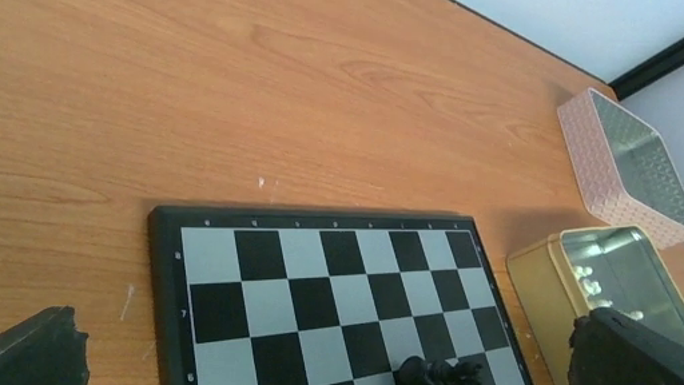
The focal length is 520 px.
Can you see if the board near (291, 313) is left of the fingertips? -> Yes.
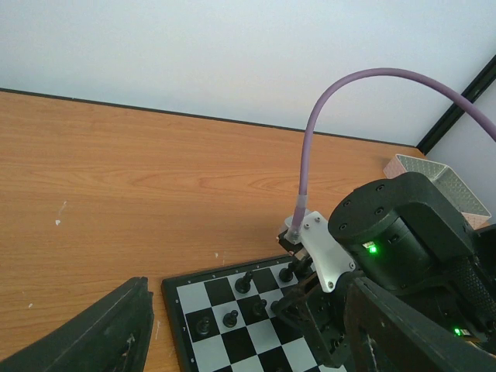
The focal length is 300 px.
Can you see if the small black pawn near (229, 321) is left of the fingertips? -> Yes.
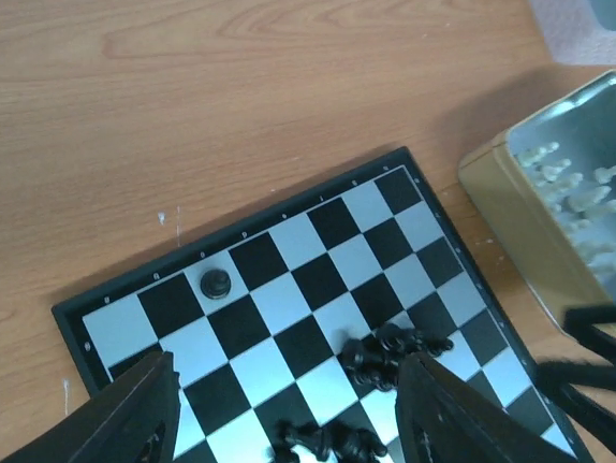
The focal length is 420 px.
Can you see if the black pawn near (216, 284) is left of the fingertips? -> Yes.
